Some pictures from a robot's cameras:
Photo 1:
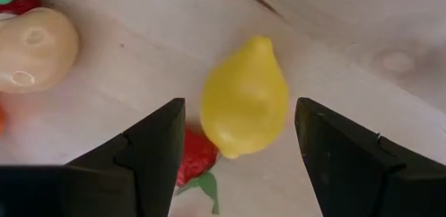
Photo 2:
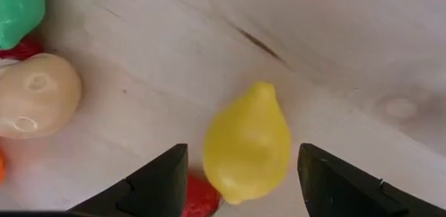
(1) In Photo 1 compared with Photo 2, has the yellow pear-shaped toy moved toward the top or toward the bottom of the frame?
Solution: Toward the top
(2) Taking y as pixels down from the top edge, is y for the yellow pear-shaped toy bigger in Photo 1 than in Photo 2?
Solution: No
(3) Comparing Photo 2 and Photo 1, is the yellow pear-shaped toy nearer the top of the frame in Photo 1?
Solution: Yes
